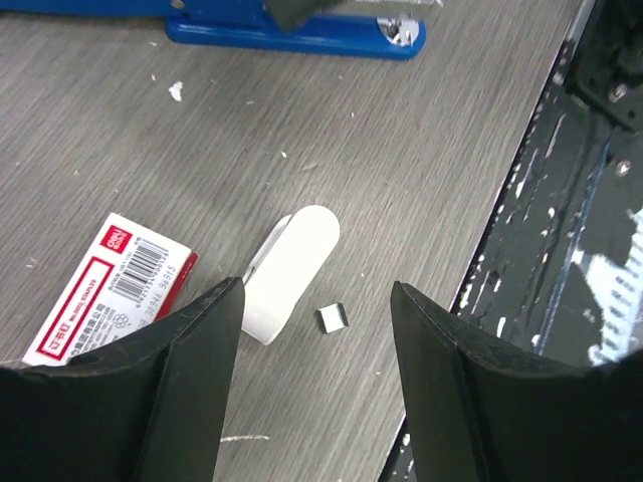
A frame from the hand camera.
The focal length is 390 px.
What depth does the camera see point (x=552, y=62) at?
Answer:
roughly 28.6 centimeters
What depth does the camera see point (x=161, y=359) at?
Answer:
roughly 7.6 centimeters
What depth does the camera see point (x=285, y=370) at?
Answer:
roughly 19.6 centimeters
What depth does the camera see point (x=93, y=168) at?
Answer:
roughly 18.4 centimeters
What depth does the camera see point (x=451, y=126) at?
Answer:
roughly 24.9 centimeters
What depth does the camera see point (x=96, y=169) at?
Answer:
roughly 18.5 centimeters
